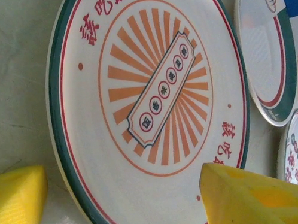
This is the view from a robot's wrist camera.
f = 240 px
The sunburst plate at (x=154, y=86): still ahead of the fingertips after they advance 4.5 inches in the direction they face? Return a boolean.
false
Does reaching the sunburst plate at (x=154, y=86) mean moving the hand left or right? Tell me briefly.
Should be right.
